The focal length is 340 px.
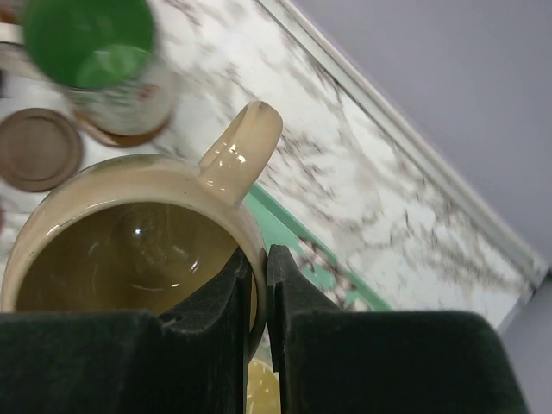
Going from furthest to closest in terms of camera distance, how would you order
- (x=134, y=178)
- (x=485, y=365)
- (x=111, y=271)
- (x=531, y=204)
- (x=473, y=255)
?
(x=473, y=255) → (x=531, y=204) → (x=111, y=271) → (x=134, y=178) → (x=485, y=365)

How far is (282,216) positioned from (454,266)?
227 mm

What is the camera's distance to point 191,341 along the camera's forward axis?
0.042 m

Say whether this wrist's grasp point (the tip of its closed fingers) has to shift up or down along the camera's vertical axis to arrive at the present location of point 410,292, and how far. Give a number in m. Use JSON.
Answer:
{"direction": "down", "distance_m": 0.083}

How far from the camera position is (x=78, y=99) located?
0.879 feet

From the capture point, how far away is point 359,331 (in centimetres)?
3.3

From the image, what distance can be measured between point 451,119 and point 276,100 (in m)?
0.202

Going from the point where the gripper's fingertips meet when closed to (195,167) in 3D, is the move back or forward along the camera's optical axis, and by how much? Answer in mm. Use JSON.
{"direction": "back", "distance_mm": 20}

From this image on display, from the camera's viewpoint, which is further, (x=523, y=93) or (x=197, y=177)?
(x=523, y=93)

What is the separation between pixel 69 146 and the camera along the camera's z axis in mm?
358

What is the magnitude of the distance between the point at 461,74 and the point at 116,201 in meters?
0.345

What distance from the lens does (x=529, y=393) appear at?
0.371m

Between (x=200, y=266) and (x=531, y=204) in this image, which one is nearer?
(x=200, y=266)

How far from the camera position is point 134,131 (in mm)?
346

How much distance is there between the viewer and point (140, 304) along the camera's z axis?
16.7 centimetres

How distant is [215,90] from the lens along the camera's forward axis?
1.298ft

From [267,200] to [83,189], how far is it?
0.910 feet

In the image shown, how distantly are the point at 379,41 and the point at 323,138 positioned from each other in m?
0.122

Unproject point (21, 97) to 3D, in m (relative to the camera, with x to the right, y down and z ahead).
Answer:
(-0.276, -0.120, 0.361)

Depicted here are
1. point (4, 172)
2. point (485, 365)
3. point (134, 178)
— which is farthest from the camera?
point (4, 172)

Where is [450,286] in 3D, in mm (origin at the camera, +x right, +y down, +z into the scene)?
(214, 97, 417)

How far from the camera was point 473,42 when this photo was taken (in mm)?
293

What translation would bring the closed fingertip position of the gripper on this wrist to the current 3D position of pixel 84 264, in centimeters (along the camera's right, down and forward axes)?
(-7.9, 0.7, 0.1)

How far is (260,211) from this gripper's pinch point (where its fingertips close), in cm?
23.6

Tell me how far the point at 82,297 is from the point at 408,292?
36.1 cm

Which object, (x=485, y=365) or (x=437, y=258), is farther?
(x=437, y=258)

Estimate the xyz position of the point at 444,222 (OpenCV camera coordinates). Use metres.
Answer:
(0.210, 0.018, 0.425)
